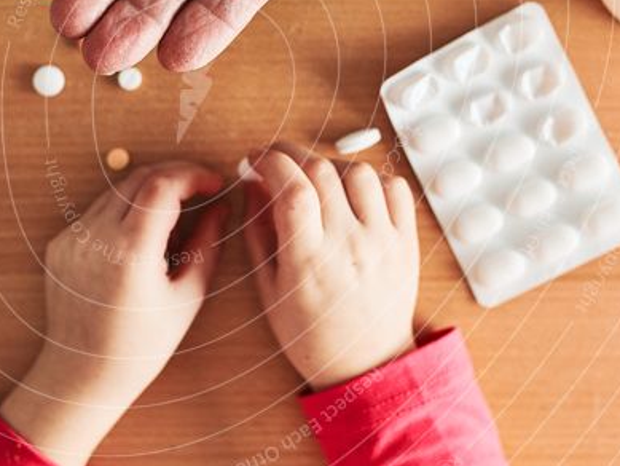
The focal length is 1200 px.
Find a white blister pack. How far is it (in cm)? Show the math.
Pixel: (512, 157)
Opposite edges: (458, 39), (563, 272)
Span in the image = √((563 - 458)² + (272 - 39)²) = 256 px
Physical span ≈ 10.8 cm
Distance = focal length · physical span / span in the image = 1200 · 10.8 / 256 = 50.6 cm
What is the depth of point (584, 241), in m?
0.51
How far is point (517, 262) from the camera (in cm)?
50.5
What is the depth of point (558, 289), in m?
0.51
